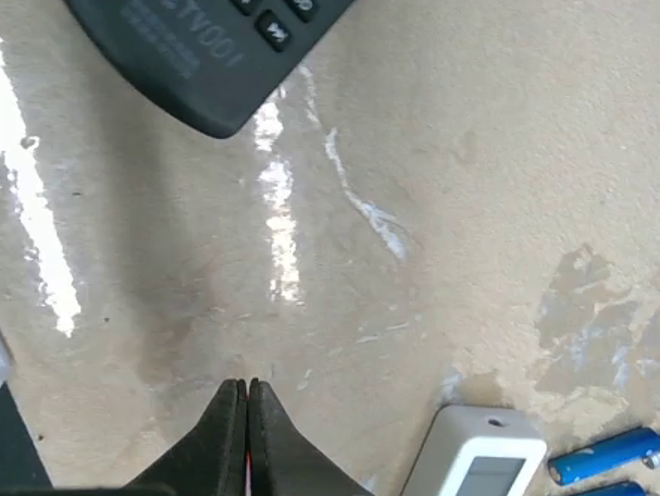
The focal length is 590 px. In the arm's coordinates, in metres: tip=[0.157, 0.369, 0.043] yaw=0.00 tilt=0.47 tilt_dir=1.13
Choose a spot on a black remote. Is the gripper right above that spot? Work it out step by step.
Black remote: pixel (203, 32)
Spot straight below the gripper: (226, 334)
Error right in the picture: about -0.008 m
Error up in the picture: about 0.082 m
Picture right, in the arm's axes = (cos(yaw), sin(yaw)) = (cos(0.00), sin(0.00)) = (1.000, 0.000)
Picture up, in the arm's axes = (-sin(yaw), cos(yaw)) = (0.000, 1.000)
Move = error right * picture right + error up * picture up = -0.008 * (1.000, 0.000) + 0.082 * (0.000, 1.000) = (-0.008, 0.082) m
Target = tip + move = (0.157, 0.369) + (-0.008, 0.082) = (0.149, 0.451) m
Distance to move = sqrt((-0.008)^2 + 0.082^2) = 0.082 m
Lined up (within 0.02 m)? 0.082 >= 0.02, so no
